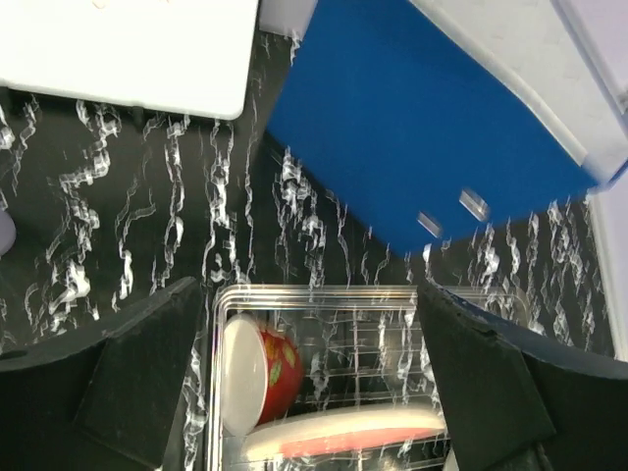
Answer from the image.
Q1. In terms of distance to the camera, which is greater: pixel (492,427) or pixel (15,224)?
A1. Looks like pixel (15,224).

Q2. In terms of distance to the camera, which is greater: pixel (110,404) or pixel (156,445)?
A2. Looks like pixel (156,445).

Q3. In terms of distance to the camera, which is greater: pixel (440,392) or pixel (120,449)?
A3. Looks like pixel (440,392).

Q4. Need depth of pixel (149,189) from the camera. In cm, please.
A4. 49.3 cm or so.

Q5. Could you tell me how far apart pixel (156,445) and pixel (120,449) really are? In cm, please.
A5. It comes to 2.2 cm.

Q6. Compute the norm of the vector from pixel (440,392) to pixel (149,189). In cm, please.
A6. Roughly 46.3 cm.

